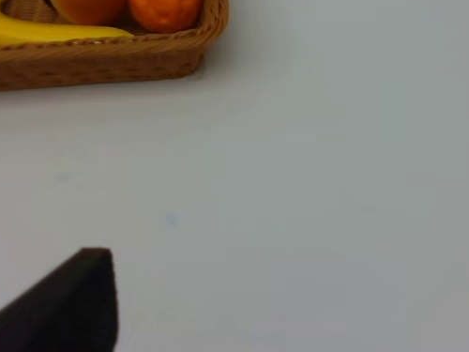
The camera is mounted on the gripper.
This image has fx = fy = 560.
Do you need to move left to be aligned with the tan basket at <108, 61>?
Yes.

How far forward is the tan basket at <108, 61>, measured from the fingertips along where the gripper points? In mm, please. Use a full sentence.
Only counting the approach direction, the tan basket at <108, 61> is forward of the fingertip plane by 360 millimetres.

